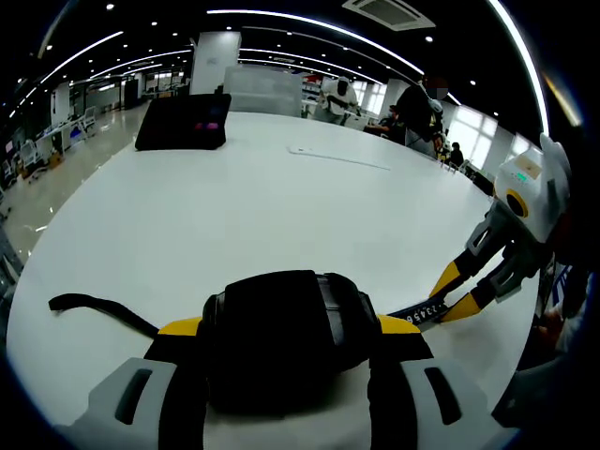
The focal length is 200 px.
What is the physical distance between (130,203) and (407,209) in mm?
468

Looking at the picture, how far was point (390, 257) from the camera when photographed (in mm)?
226

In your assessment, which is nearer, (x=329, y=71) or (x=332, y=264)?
(x=332, y=264)

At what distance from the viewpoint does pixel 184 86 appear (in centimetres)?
327.1

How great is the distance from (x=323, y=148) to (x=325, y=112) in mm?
2550

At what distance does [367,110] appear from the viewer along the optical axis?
5.190m

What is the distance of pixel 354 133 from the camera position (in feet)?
2.953

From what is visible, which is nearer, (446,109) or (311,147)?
(311,147)

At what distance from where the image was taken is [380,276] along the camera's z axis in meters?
0.198

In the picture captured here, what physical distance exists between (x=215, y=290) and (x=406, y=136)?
1510 millimetres

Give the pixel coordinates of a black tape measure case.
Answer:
(281, 333)

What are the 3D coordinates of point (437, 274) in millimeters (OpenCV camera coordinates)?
(195, 63, 216)

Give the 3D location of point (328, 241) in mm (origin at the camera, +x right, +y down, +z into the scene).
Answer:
(38, 15, 227)

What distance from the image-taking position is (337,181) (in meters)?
0.364

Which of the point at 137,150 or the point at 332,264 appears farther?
the point at 137,150

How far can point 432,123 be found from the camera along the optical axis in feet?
3.453

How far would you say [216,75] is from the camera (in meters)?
3.097

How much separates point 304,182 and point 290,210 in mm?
94
